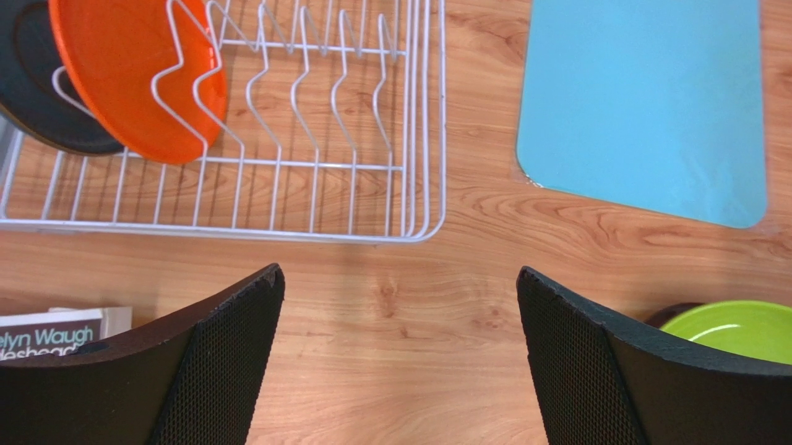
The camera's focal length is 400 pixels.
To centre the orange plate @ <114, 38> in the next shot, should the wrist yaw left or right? Left
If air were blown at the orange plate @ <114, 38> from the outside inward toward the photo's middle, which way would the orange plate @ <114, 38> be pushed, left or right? Right
